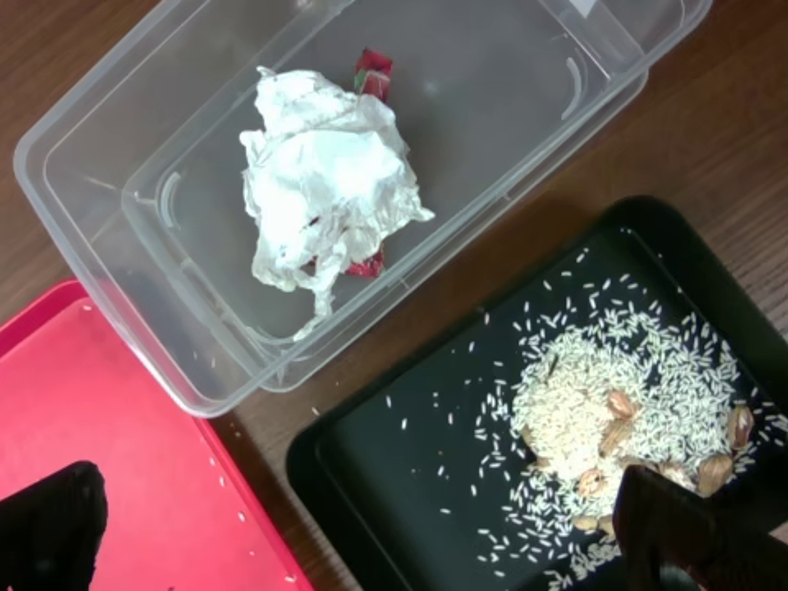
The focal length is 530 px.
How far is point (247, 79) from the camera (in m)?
0.364
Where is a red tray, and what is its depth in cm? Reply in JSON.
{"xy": [48, 399], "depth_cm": 38.6}
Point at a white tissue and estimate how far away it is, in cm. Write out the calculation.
Pixel: (329, 174)
Endpoints: (251, 214), (406, 154)
Size in the image = √((406 - 251)² + (214 - 154)²) = 166 px
Physical size ≈ 10.0 cm
Distance from the camera = focal length × physical size / size in the image = 530 × 10.0 / 166 = 31.9 cm
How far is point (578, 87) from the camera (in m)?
0.336
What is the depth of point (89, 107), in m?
0.286
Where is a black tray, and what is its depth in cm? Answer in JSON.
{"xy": [373, 493], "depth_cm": 34.9}
